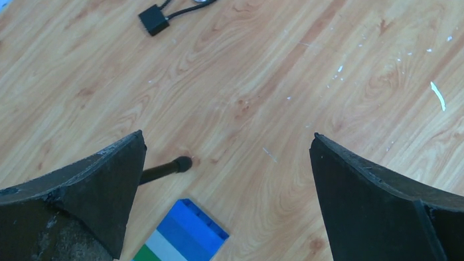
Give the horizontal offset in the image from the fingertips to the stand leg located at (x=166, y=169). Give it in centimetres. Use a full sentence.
Relative to the jaws, the side-to-side position of the stand leg located at (x=166, y=169) is 6.6 cm to the left.

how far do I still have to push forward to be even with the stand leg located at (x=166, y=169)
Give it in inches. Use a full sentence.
The forward distance from the fingertips along the approach axis to the stand leg located at (x=166, y=169) is 2.2 in.

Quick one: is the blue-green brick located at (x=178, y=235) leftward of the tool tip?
Yes.

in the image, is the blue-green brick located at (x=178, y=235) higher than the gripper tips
No.

